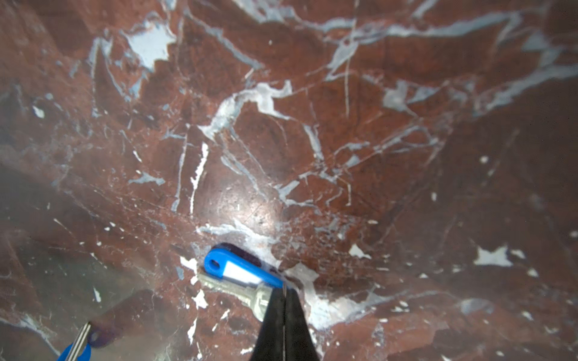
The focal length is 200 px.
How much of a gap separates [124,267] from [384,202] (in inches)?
6.03

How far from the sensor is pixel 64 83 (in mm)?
97

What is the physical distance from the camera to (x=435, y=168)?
0.244ft

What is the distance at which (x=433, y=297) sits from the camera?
8.9 centimetres

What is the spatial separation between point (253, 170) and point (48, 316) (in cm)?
22.1

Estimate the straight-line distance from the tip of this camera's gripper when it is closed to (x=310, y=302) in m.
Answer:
0.018

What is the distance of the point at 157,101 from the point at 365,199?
9.8 cm

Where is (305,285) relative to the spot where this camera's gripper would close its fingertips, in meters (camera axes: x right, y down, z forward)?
(0.011, -0.002, 0.006)

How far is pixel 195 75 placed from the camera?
0.083m

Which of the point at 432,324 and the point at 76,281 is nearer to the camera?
the point at 432,324

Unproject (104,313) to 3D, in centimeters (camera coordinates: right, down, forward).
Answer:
(-12.9, 8.9, 14.7)

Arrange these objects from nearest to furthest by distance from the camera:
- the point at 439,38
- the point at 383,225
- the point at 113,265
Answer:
the point at 439,38 < the point at 383,225 < the point at 113,265

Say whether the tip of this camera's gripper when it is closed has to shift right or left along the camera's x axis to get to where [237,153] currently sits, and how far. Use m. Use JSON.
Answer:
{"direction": "left", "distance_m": 0.020}

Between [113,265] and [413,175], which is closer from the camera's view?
[413,175]

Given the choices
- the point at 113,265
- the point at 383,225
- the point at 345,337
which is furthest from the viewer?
the point at 113,265

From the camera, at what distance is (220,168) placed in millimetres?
93

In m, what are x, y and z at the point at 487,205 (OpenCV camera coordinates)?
(0.075, 0.008, 0.074)

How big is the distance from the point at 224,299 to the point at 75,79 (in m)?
0.127

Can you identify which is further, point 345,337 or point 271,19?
point 345,337

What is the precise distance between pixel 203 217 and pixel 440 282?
11.1 centimetres

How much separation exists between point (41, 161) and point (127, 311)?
0.334 feet

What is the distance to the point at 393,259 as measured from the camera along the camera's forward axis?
88 millimetres

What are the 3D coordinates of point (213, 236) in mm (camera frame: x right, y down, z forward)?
(-36, 26, 105)

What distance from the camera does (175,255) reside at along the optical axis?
11.5cm

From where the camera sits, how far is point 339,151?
8.0 cm

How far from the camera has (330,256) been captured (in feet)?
0.308

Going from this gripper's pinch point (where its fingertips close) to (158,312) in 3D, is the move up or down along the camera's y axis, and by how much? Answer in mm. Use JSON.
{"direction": "down", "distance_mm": 29}
